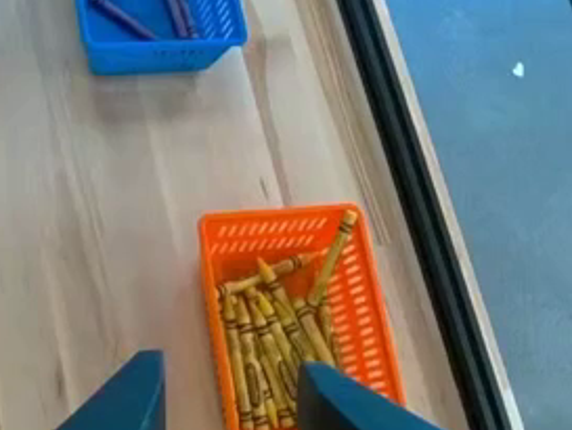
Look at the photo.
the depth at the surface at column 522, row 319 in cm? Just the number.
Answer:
165
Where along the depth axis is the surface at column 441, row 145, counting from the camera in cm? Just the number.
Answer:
174
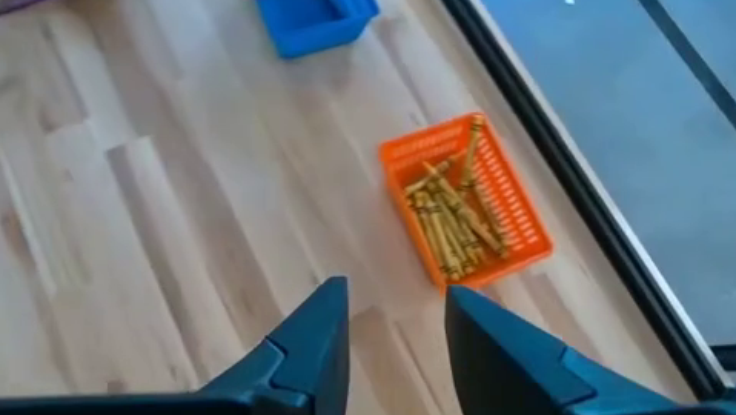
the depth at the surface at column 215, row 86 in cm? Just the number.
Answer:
52
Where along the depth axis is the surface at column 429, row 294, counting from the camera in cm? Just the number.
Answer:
48
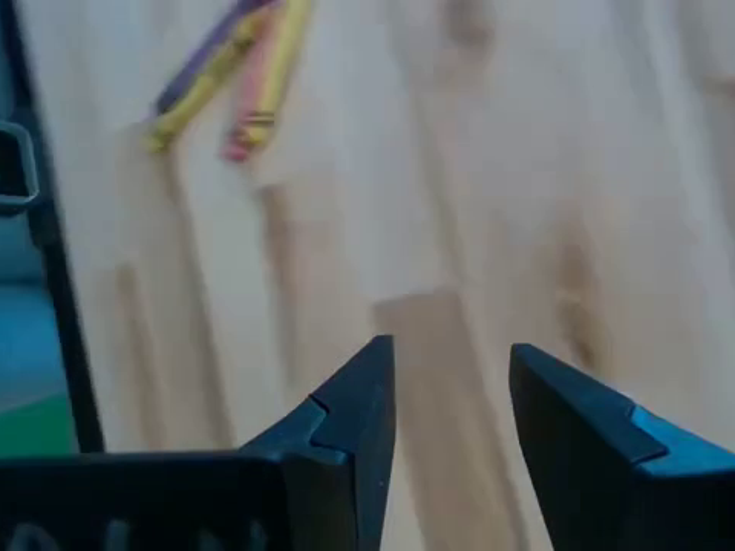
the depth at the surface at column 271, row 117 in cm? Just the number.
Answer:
23
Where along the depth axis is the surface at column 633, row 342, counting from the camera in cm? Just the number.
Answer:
16
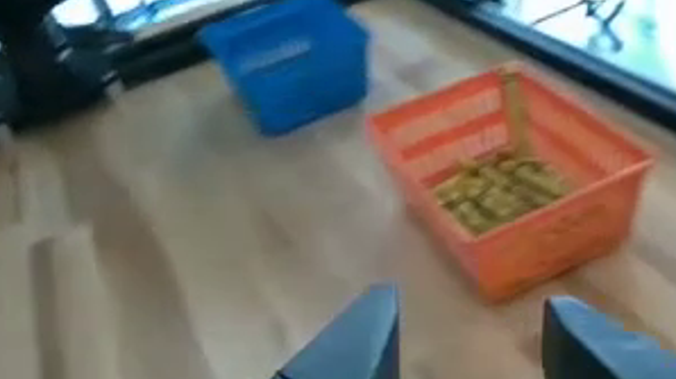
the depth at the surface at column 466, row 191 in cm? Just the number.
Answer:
44
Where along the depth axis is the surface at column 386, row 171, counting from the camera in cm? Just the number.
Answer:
51
